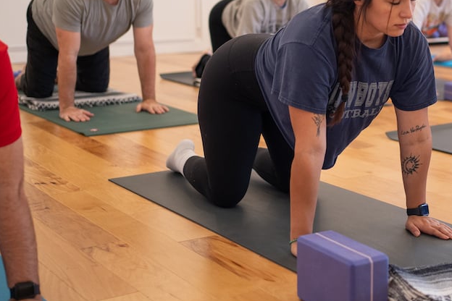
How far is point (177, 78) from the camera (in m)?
5.316
